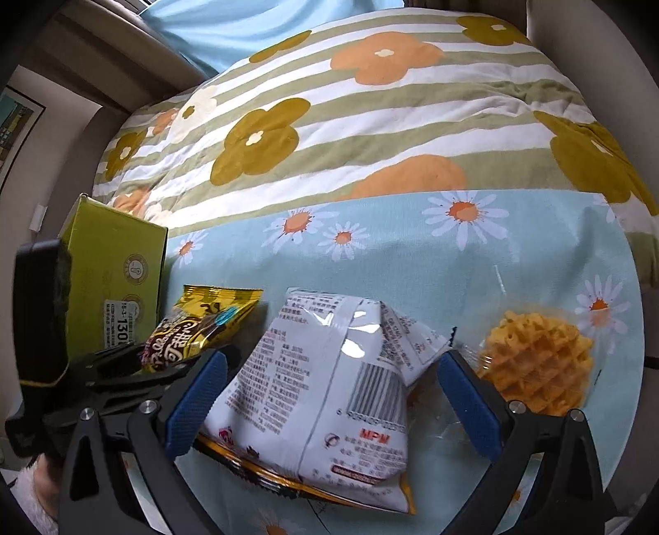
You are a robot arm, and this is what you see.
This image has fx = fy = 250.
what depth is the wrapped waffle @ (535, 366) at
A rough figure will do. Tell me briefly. 92 mm from the camera.
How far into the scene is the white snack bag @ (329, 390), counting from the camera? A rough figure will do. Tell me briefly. I'd estimate 91 mm.
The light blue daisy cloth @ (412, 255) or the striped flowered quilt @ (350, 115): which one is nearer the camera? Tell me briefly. The light blue daisy cloth is the nearer one.
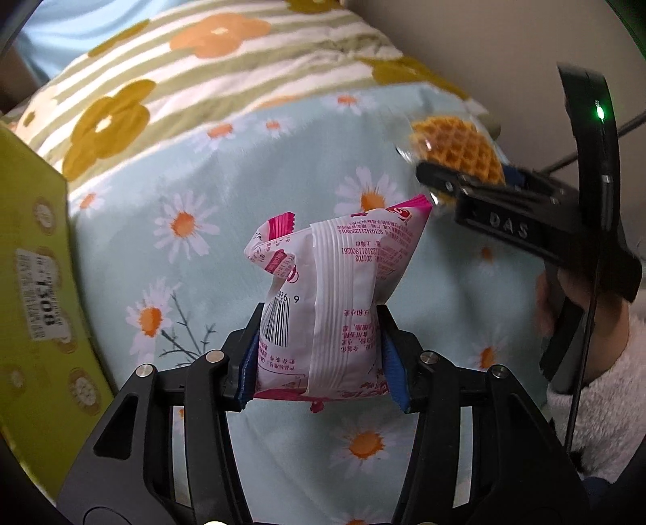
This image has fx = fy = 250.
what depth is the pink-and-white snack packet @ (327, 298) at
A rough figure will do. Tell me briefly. 87 mm from the camera.
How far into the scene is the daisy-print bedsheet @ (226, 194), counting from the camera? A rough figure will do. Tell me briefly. I'd estimate 173 mm.
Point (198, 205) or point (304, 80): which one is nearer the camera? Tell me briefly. Point (198, 205) is the nearer one.
